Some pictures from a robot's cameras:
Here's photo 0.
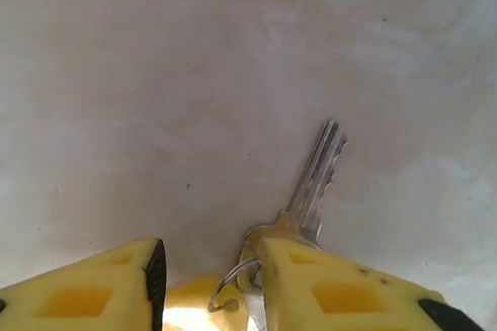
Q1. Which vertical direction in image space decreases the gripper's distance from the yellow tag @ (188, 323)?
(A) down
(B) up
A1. A

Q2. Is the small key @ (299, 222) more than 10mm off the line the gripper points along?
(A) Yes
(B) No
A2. A

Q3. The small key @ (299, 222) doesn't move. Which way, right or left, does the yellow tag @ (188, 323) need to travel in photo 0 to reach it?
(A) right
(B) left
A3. A

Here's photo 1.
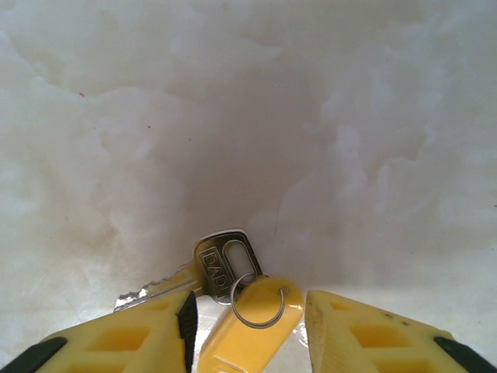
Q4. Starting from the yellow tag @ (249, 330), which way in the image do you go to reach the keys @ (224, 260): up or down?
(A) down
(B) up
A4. B

